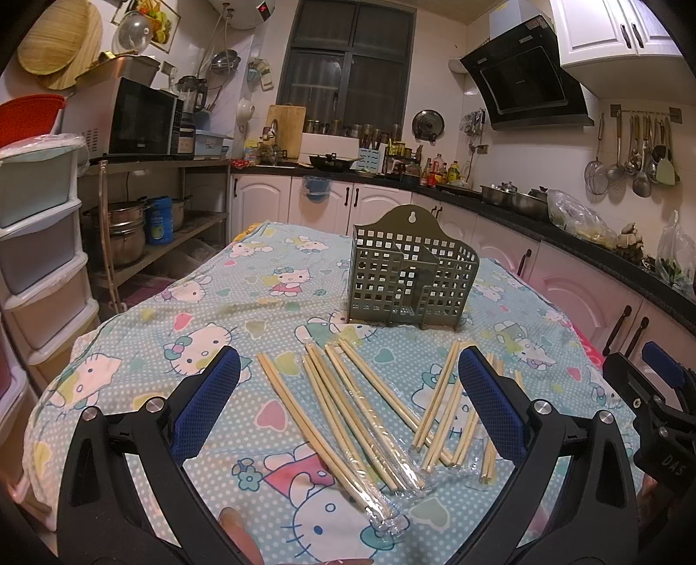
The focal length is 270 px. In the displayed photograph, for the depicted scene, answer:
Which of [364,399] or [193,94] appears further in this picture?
[193,94]

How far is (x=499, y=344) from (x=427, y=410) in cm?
19.4

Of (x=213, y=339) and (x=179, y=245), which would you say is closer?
(x=213, y=339)

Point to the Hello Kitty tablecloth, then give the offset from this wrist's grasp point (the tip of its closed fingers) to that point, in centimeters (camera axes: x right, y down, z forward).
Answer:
(218, 313), offset (-17.0, 1.3, 19.3)

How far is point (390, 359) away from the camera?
29.8 centimetres

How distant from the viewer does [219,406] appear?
84 mm

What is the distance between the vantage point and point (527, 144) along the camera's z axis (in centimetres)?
124.1

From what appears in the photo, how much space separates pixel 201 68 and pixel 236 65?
0.280 m

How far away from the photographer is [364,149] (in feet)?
6.917

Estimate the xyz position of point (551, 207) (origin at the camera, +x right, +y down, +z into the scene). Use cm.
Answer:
(59.0, -20.1, 59.2)

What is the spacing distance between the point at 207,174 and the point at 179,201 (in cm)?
56.9

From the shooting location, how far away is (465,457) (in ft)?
0.574

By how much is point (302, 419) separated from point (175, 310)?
23.5 cm

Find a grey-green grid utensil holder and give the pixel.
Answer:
(411,274)

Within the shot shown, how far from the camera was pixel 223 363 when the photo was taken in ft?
0.303

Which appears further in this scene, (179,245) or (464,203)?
(179,245)

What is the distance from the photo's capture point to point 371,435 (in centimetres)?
19.7

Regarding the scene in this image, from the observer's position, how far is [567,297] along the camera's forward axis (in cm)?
52.6

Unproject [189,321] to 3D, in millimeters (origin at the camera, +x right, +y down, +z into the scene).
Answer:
(-202, 56, 298)
